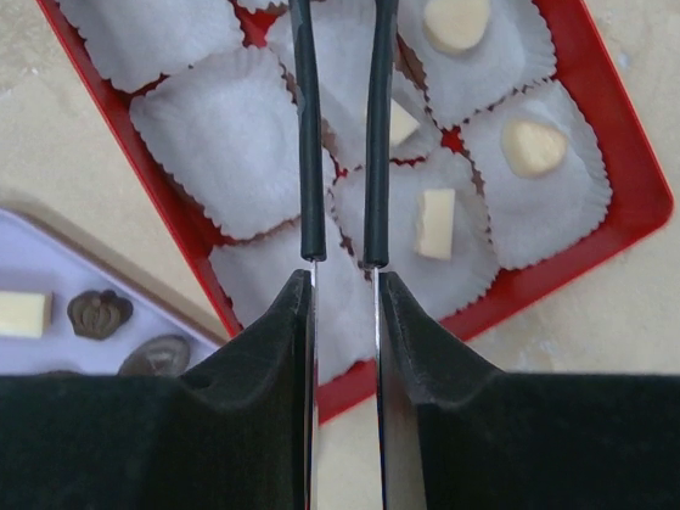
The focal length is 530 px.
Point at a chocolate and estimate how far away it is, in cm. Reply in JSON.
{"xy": [97, 309], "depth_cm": 25.1}
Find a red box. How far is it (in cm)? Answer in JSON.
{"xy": [641, 199], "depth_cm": 25.0}
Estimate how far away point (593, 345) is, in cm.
30.1
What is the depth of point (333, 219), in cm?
26.8
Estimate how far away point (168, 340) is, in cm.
25.7
